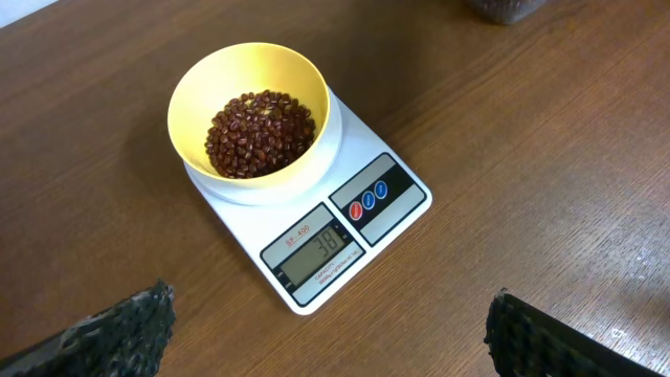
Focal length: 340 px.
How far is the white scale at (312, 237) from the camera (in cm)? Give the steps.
Actual size ≈ 15.2 cm
Edge pixels: (240, 245), (376, 135)
Apparent size = √((376 - 240)² + (245 - 135)²) = 175 px
Depth = focal length × actual size / apparent size = 340 × 15.2 / 175 = 29.5 cm
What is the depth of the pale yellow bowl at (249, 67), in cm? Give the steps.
Actual size ≈ 11.7 cm
Edge pixels: (176, 86), (319, 138)
Apparent size = √((319 - 176)² + (138 - 86)²) = 152 px
Depth = focal length × actual size / apparent size = 340 × 11.7 / 152 = 26.2 cm
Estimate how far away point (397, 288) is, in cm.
28.3
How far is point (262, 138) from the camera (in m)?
0.28
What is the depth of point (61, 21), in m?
0.41
